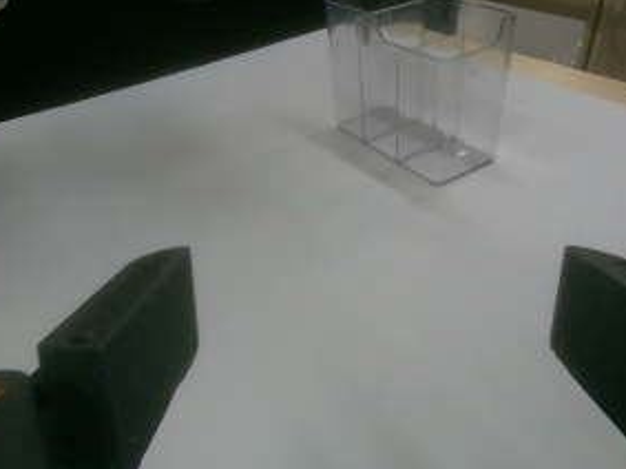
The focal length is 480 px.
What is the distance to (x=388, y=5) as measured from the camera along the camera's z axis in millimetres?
365

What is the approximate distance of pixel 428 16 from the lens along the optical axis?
344 millimetres

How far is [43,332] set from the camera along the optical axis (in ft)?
0.86

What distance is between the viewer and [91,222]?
337 mm

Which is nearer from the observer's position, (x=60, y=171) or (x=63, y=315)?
(x=63, y=315)

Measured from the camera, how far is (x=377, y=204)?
0.32 m

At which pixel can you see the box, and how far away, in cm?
(421, 80), 29.4 cm

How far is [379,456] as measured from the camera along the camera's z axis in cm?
19.1

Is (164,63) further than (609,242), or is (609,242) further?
(164,63)

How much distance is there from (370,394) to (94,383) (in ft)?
0.55

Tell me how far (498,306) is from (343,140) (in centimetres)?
19.9

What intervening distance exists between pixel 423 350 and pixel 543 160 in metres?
0.19

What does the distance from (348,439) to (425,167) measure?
0.20 m

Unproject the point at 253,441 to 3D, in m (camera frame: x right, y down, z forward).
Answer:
(-0.025, 0.087, 0.203)

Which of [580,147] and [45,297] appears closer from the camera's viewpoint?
[45,297]

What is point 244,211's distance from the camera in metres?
0.33

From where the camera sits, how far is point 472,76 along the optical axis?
0.959 feet

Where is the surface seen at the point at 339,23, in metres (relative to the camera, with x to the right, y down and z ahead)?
(0.019, -0.151, 0.344)
